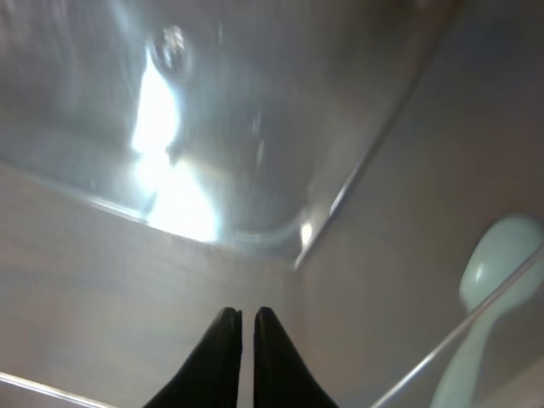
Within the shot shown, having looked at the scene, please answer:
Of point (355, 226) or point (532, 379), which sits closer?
point (355, 226)

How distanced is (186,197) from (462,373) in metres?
0.188

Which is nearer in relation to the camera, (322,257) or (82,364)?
(322,257)

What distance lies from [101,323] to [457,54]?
8.96 inches

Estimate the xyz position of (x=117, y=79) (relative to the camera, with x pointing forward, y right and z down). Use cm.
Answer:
(14.0, -6.1, -4.9)

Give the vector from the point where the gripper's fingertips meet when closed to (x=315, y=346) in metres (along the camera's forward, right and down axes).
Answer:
(0.122, 0.033, 0.048)

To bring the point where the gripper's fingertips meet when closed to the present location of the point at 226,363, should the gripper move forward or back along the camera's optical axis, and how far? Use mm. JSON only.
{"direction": "back", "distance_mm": 24}

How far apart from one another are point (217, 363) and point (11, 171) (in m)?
0.156

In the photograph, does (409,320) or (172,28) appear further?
(409,320)

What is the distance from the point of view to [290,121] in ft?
0.482

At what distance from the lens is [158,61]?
0.446 ft

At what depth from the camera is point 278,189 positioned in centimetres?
16.3

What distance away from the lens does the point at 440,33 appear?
0.130m

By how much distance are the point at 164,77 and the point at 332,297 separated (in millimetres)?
135

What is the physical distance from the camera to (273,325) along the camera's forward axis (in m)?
0.085

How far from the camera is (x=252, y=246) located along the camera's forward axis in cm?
18.1

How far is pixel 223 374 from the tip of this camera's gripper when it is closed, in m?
0.027

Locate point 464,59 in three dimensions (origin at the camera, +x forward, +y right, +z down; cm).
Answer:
(13.4, 6.7, -5.1)

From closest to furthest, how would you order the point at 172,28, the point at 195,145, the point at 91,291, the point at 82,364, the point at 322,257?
the point at 172,28 → the point at 195,145 → the point at 322,257 → the point at 91,291 → the point at 82,364

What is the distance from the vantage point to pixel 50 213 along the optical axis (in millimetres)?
176

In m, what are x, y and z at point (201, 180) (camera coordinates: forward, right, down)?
(0.163, -0.032, -0.010)

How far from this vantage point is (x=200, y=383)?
6.1 centimetres

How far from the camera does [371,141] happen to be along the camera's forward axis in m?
0.151

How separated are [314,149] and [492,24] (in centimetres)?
7.2

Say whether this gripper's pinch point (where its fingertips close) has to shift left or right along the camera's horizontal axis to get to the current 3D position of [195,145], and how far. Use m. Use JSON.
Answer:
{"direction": "left", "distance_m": 0.025}

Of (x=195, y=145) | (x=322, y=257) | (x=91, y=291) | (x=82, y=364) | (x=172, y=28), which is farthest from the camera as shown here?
(x=82, y=364)

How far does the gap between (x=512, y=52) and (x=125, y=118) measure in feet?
0.478
